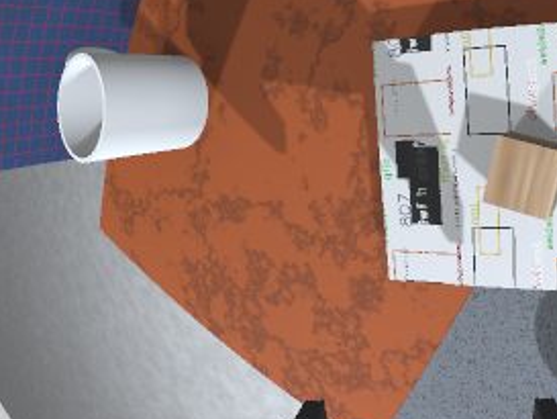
**Question:** What is the distance between the camera and the mug at (133, 103) in m? Format: JSON
**Answer:** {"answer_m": 0.29}

**Question:** Does the cube at (525, 174) sit beyond the 0.068 meters mark from the camera? Format: JSON
**Answer:** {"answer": true}

**Question:** What's the additional depth of point (419, 321) compared with point (535, 201) in m? Format: JSON
**Answer:** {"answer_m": 0.11}

**Question:** Work out which of point (58, 258) and point (388, 23) is closer to the camera. Format: JSON
**Answer:** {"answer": "point (388, 23)"}

**Question:** Distance of point (362, 293) from the lens in m? Format: JSON
**Answer:** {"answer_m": 0.29}

**Question:** Q: distance between point (419, 321) and the cube at (525, 174) in m? Format: JSON
**Answer:** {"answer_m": 0.14}

**Question:** distance camera point (58, 152)
Give it in m. Format: JSON
**Answer:** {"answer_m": 0.58}

**Question:** What's the range from the camera to point (443, 264) in m? Format: JSON
**Answer:** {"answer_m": 0.22}

